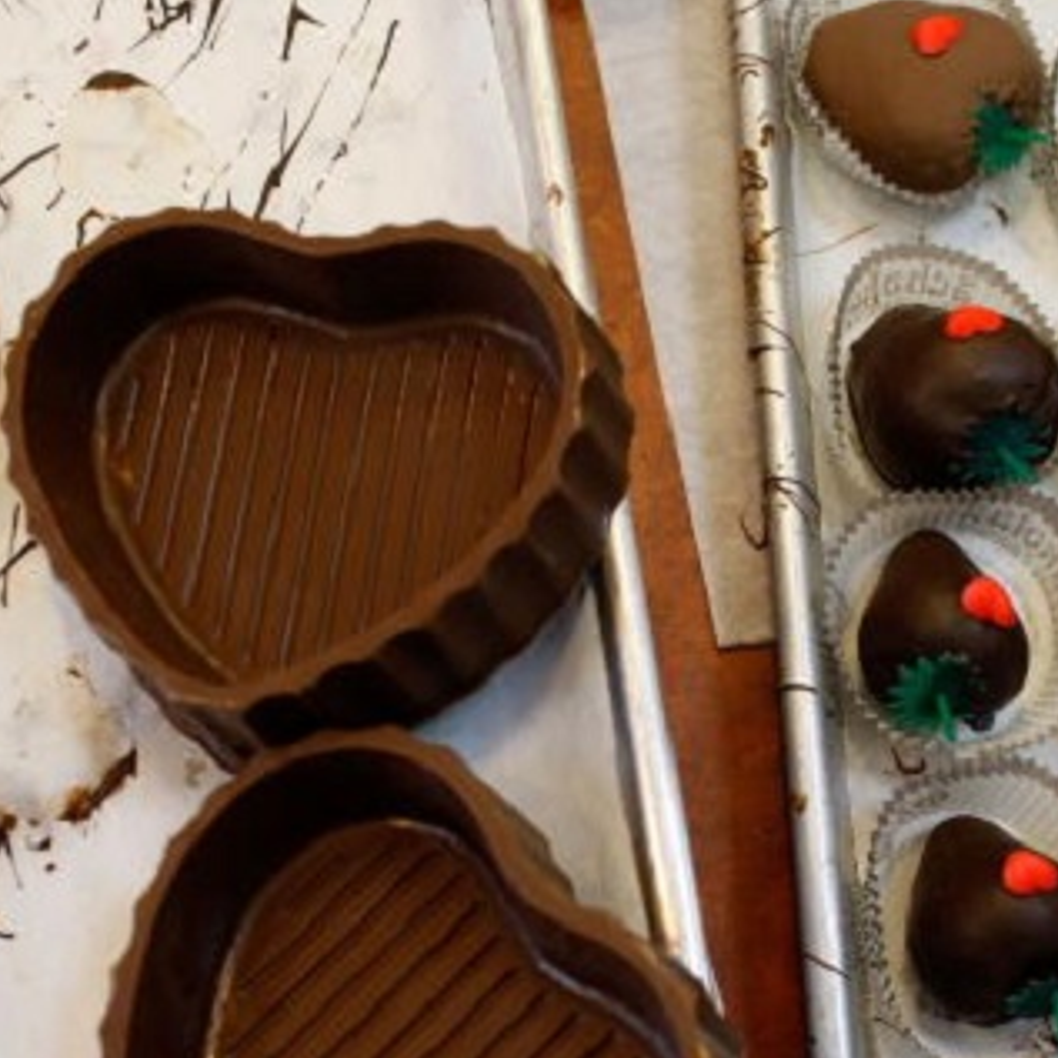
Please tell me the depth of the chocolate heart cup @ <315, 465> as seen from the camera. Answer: approx. 64.6 centimeters
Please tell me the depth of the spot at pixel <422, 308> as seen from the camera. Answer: approx. 65.0 centimeters
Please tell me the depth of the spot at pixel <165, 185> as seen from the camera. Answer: approx. 69.9 centimeters
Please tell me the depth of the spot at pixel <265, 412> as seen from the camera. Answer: approx. 65.2 centimeters
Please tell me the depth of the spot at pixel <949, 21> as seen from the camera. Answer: approx. 74.9 centimeters
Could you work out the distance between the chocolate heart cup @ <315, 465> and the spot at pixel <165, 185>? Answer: approx. 9.9 centimeters
